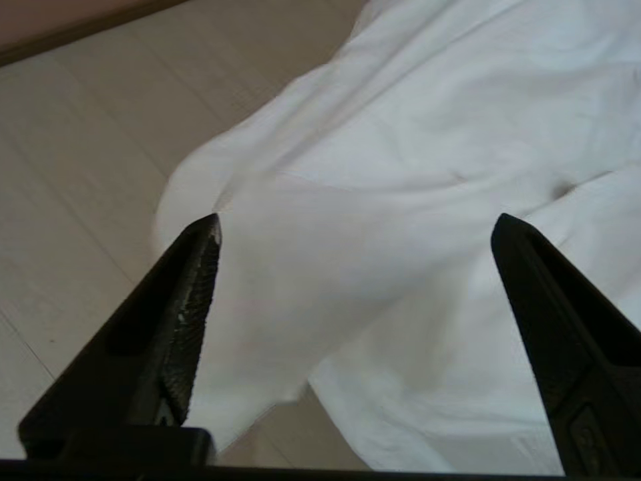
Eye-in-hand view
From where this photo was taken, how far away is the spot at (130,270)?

I'd estimate 84.9 cm.

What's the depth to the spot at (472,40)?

It's about 35.9 cm away.

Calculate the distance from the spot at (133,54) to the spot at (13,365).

Looks like 75.8 cm.

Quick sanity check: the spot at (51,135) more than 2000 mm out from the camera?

no

